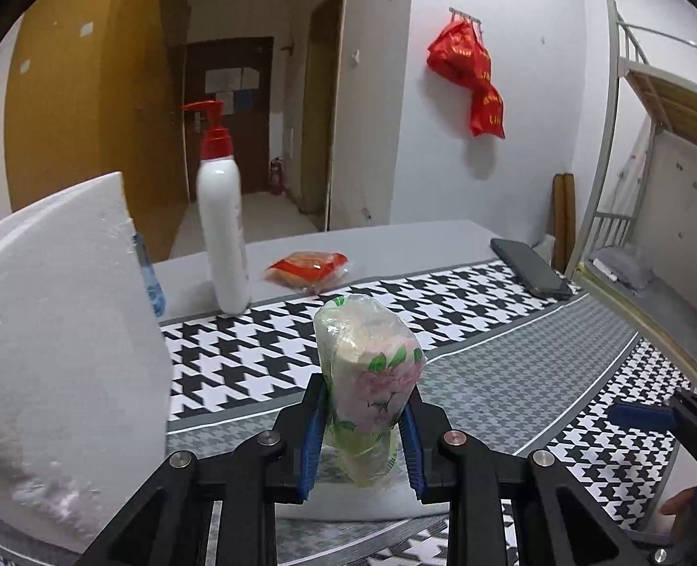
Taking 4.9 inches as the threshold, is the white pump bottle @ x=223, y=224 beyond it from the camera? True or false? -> True
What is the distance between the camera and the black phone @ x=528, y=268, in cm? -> Approximately 37.2 centimeters
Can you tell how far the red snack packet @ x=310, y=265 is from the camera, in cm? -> Approximately 31.7 centimeters
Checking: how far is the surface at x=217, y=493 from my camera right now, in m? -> Approximately 0.059 meters
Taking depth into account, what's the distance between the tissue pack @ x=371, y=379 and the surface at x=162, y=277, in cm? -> Approximately 35.4 centimeters
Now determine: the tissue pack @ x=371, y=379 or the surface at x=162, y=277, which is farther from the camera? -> The surface at x=162, y=277
